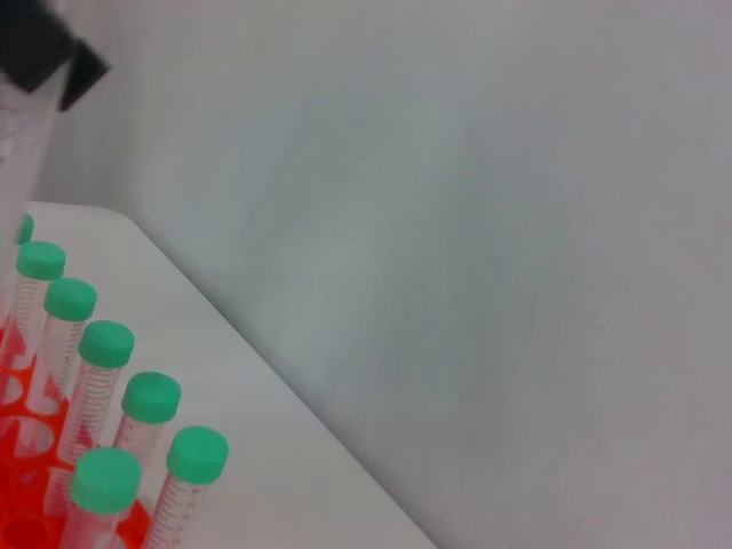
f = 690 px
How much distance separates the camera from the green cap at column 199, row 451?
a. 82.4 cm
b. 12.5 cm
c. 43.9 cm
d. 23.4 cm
d
